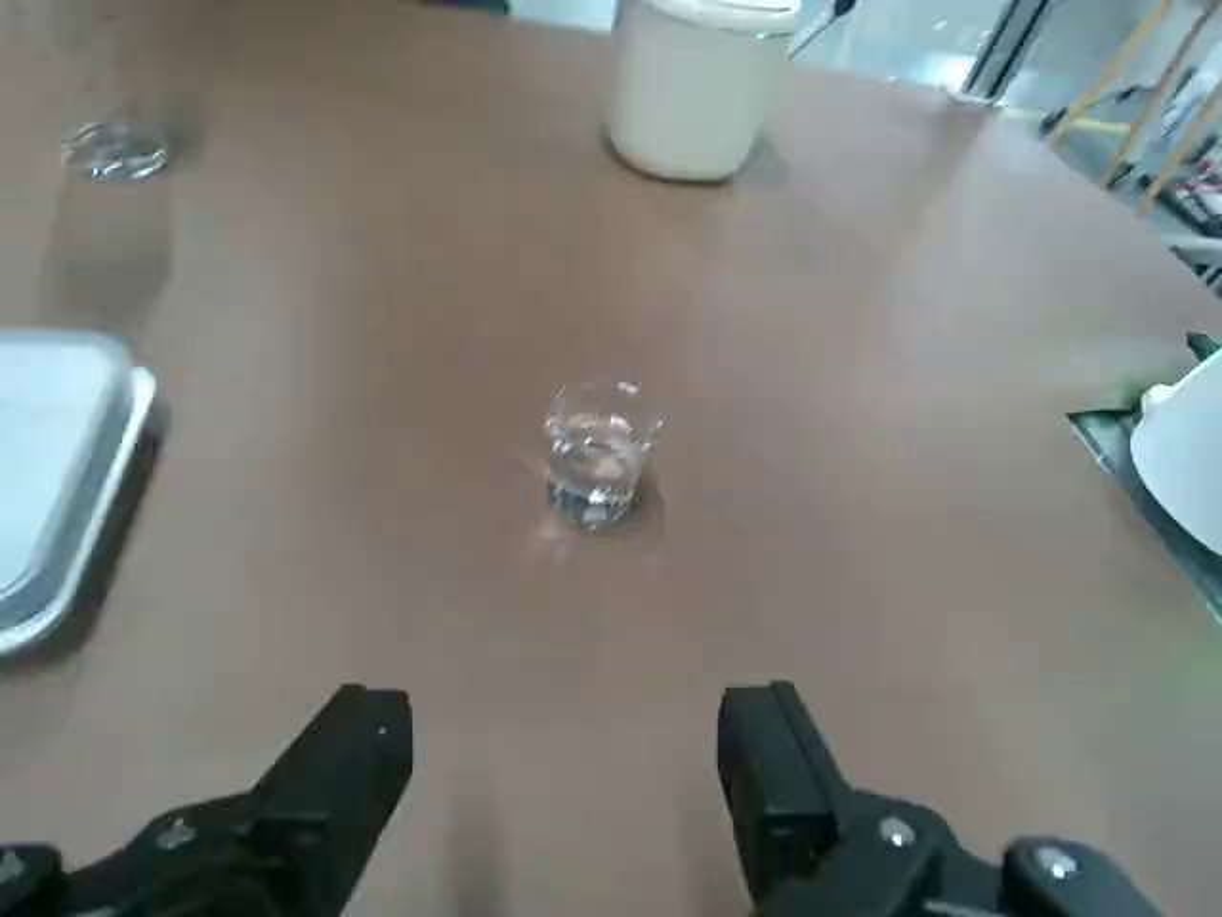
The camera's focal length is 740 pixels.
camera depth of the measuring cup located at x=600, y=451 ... 36.3 cm
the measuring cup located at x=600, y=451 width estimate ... 5.5 cm
